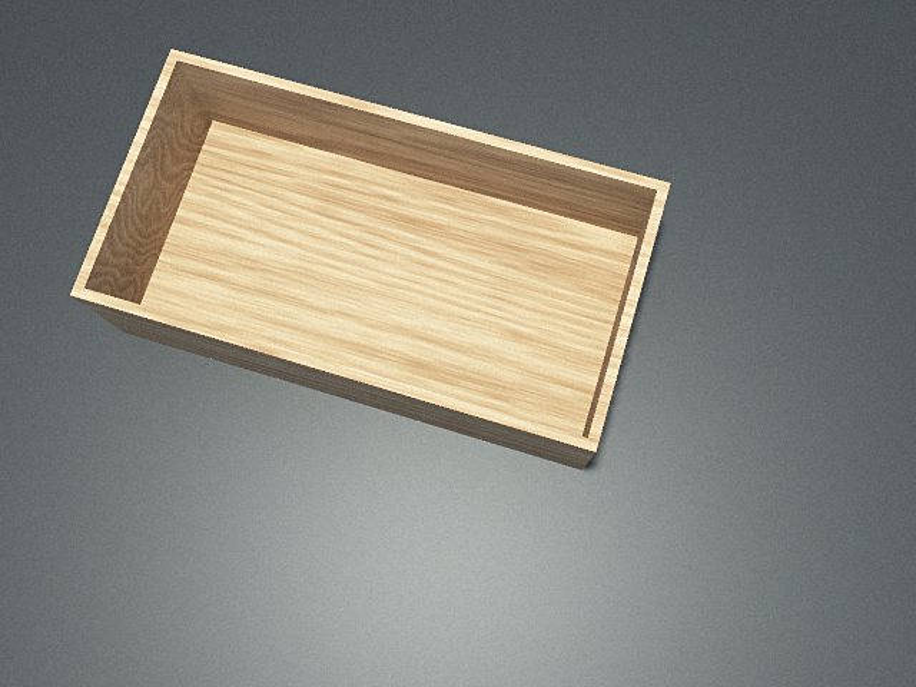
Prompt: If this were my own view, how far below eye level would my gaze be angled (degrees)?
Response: 76

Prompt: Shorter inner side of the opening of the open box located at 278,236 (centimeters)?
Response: 8

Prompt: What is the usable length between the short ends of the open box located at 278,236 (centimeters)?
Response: 16

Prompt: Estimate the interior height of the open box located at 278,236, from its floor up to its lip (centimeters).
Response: 4

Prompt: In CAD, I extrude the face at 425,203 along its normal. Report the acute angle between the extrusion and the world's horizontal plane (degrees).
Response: 90

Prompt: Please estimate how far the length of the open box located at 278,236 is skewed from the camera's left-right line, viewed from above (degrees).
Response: 17

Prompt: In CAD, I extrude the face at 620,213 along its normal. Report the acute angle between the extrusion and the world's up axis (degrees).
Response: 90

